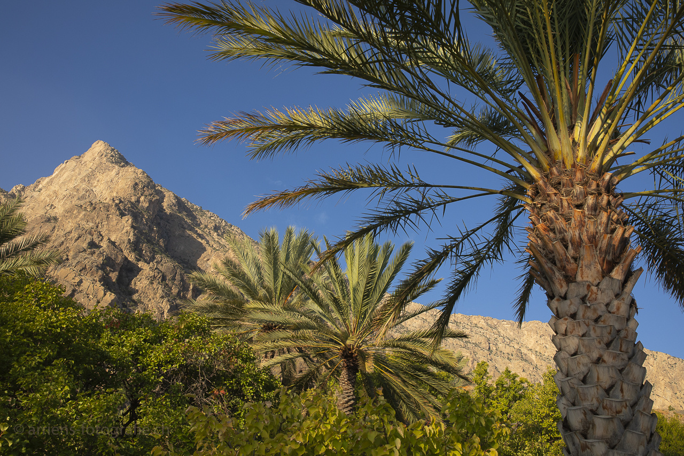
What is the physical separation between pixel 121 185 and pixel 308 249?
6241 cm

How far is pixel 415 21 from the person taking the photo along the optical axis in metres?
3.93

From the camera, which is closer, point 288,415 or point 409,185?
point 288,415

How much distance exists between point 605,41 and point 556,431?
14611 millimetres

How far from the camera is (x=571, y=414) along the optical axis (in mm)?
3312

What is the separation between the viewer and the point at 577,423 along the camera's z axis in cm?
326

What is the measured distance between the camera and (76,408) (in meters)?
6.10

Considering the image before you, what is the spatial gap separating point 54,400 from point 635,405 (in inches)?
277

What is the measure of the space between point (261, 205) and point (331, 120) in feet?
5.08

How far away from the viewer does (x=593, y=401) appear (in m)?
3.23

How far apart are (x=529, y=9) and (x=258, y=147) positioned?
370 centimetres

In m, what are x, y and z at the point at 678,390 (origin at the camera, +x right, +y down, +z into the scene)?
(33.61, 16.21, 41.22)

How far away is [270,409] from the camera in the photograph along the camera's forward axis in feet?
11.9

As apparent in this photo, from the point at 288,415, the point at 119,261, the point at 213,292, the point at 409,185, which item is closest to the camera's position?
the point at 288,415

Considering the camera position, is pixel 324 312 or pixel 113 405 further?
pixel 324 312

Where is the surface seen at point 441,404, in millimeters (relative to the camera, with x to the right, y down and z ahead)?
(2652, 4718, 11055)

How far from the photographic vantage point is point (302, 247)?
15945 mm

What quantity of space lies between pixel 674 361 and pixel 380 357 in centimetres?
5007

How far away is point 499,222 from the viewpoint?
6.58 m

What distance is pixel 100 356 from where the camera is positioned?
8352 mm

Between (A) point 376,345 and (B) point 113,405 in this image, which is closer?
(B) point 113,405

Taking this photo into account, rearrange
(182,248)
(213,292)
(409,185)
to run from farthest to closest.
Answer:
(182,248) → (213,292) → (409,185)

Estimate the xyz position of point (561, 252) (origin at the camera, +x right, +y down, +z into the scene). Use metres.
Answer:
(2.03, 0.22, 3.82)
